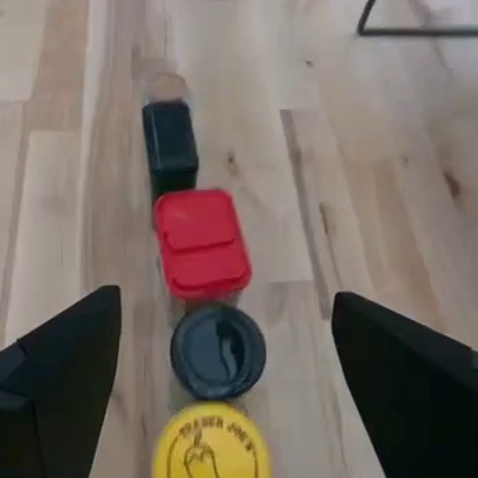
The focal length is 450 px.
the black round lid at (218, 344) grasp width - 43 millimetres
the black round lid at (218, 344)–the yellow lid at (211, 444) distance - 42 millimetres
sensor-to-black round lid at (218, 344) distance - 205 millimetres
